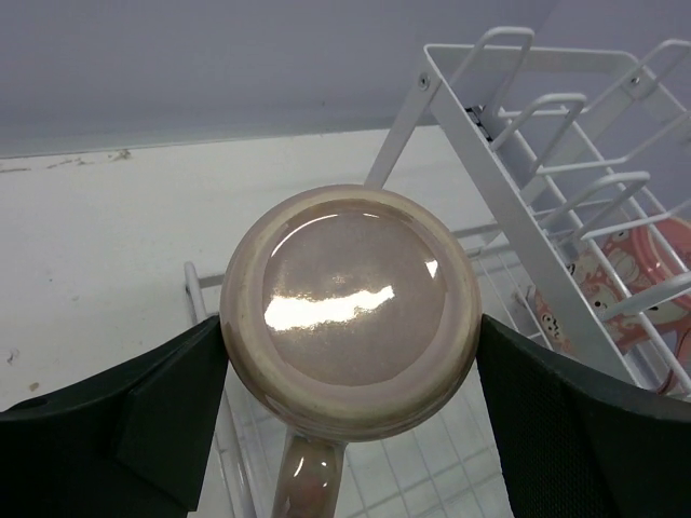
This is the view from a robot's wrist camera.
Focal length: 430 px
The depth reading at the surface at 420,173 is 50.6 cm.
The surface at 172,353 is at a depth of 10.4 cm.
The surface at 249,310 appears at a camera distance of 12.3 cm.
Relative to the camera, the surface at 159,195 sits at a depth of 38.6 cm.
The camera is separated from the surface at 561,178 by 55.0 cm.
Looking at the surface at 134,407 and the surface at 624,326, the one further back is the surface at 624,326.
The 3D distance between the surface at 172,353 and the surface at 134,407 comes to 2.3 cm.
